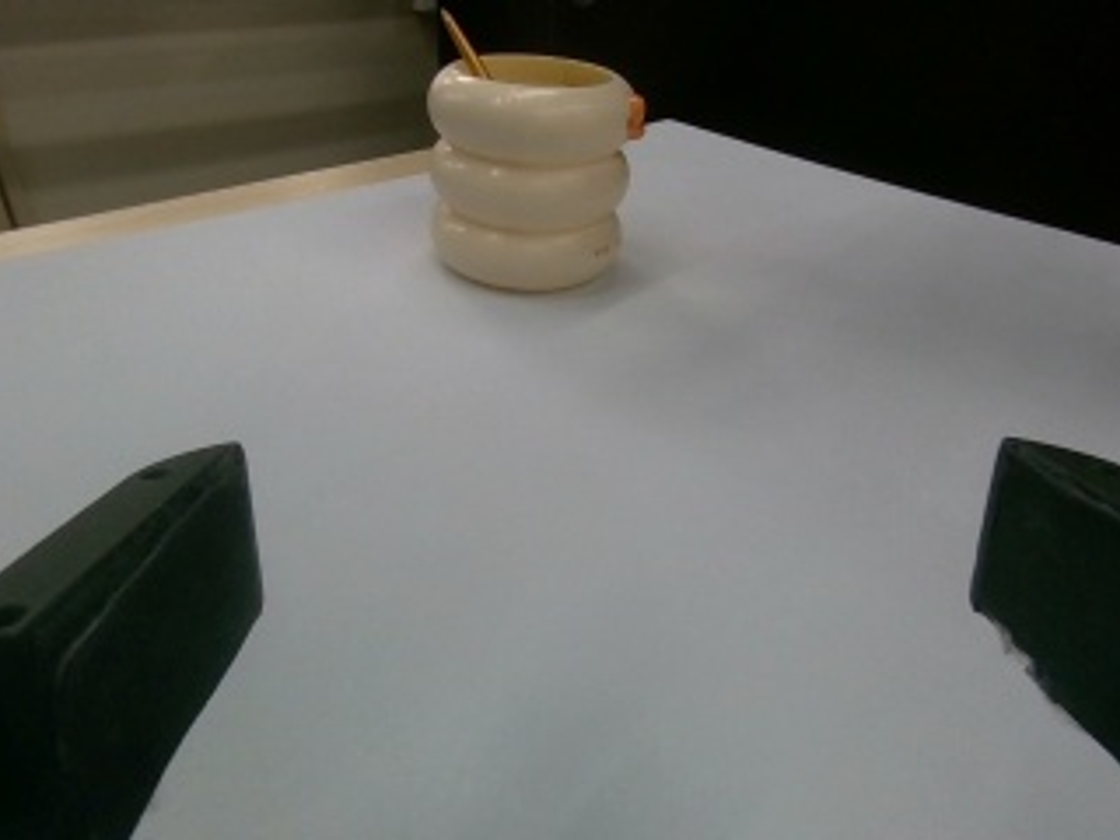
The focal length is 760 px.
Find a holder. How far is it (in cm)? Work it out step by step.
Position in the image: (526, 173)
Opposite edges: (434, 144), (626, 183)
Span in the image = sqrt((626 - 434)^2 + (183 - 144)^2) = 196 px
Real span ≈ 9.6 cm
Distance = focal length * real span / span in the image = 760 * 9.6 / 196 = 37.2 cm
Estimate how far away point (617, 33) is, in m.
1.394
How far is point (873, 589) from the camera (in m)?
0.237
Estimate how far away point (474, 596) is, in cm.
22.4
